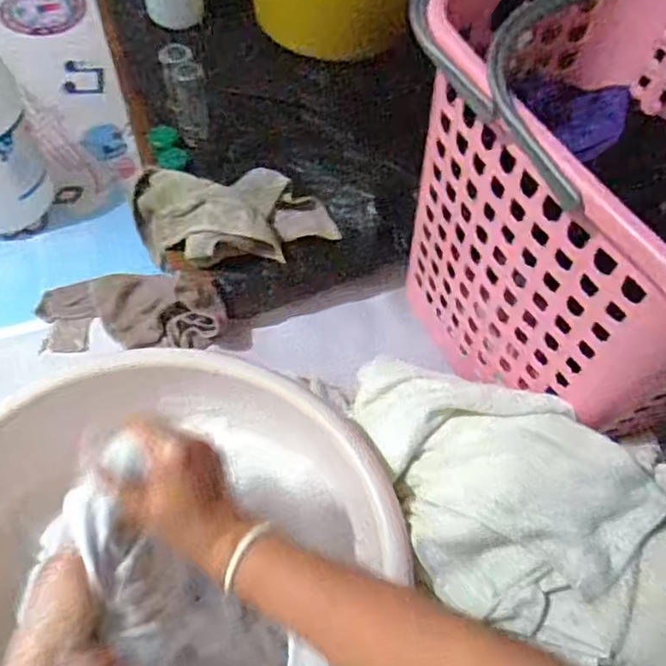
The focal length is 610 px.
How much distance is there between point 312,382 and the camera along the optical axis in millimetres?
748

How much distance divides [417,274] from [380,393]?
18.9 cm

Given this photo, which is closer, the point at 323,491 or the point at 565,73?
the point at 323,491

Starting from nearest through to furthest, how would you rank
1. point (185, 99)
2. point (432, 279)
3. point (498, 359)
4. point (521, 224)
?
point (521, 224) → point (498, 359) → point (432, 279) → point (185, 99)

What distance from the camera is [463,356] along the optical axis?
2.427 feet

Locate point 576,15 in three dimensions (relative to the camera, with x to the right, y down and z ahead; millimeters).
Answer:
(251, -321, 697)

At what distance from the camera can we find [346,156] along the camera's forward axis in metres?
0.89

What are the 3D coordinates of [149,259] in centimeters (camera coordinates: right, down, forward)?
(-25.3, -9.4, 85.4)

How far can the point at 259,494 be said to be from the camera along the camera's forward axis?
59.3cm

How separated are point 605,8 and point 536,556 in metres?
0.56

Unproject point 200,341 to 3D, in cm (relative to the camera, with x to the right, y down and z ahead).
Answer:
(-16.7, 1.6, 77.0)

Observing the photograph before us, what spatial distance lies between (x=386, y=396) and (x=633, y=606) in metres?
0.30

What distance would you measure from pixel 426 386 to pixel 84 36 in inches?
37.19

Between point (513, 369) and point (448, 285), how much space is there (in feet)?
0.41

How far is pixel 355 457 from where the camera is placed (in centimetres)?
56.5

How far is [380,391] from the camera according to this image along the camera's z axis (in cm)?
66.7

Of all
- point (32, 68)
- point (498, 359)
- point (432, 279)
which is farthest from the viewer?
point (32, 68)

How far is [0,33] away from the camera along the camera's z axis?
3.747 ft

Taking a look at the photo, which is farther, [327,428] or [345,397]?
[345,397]

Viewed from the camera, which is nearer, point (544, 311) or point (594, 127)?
point (544, 311)

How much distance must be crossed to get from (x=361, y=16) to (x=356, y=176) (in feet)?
0.69

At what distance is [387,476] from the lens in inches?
22.25

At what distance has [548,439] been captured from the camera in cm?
56.3
